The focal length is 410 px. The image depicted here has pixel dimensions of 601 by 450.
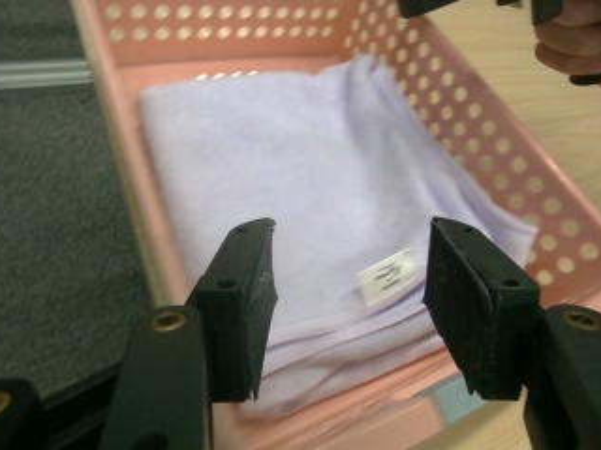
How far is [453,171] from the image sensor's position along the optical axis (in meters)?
0.254

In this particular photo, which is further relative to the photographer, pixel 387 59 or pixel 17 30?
pixel 17 30

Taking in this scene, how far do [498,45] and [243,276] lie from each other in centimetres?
51.8

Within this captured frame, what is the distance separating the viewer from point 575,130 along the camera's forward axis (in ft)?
1.367

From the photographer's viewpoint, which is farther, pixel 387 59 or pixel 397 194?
pixel 387 59

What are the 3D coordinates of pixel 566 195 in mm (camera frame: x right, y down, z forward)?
(145, -16, 216)

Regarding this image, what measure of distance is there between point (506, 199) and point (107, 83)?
0.223 metres

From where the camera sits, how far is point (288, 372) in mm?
186

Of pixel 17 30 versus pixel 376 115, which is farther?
pixel 17 30

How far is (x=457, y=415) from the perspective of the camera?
0.138m

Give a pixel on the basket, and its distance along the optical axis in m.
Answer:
(128, 149), 0.159 m

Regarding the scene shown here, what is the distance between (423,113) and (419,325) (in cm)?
15.9

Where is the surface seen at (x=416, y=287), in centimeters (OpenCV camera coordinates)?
(6.1, 3.3, 21.4)

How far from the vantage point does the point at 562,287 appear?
22.2cm

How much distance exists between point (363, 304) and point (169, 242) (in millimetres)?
110

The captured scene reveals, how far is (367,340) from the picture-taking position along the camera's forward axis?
195mm

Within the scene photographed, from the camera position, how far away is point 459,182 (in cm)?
25.0

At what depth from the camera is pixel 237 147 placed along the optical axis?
24.1 centimetres
